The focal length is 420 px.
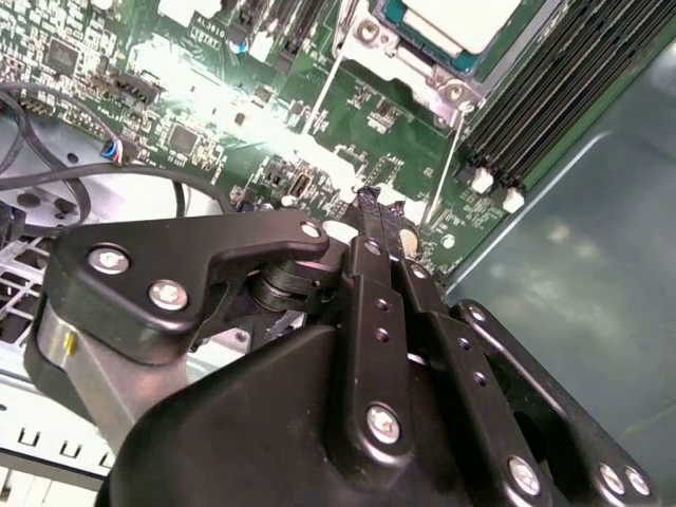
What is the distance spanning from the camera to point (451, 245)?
0.766ft

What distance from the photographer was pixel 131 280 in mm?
69

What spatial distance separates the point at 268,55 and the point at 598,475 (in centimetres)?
16.7

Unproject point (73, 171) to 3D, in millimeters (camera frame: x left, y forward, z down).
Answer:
(121, 192, -37)

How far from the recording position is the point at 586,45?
0.582 feet

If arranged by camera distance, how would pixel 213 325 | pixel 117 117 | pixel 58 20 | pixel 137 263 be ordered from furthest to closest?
pixel 117 117 > pixel 58 20 > pixel 213 325 > pixel 137 263

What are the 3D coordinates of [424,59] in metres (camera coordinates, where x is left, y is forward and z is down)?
(-0.038, 0.179, -0.082)

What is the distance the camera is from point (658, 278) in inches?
7.29

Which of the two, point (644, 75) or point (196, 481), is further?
point (644, 75)

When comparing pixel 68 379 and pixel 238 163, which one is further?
pixel 238 163

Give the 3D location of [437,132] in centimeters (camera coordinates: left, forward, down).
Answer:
(-4.8, 20.0, -5.7)

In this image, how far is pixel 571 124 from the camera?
0.196m

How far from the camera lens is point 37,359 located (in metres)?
0.076

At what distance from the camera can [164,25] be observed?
0.174 meters

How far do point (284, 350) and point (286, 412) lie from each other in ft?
0.046

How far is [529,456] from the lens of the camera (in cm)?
7.0

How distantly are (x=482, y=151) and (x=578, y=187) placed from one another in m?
0.046

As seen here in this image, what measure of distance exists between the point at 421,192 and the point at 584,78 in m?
0.087

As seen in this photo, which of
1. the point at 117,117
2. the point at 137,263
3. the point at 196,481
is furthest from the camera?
the point at 117,117

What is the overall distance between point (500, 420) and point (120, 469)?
6.1 centimetres

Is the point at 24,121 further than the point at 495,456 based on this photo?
Yes

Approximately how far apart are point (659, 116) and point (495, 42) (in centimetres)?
7.3

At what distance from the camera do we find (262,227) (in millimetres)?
104
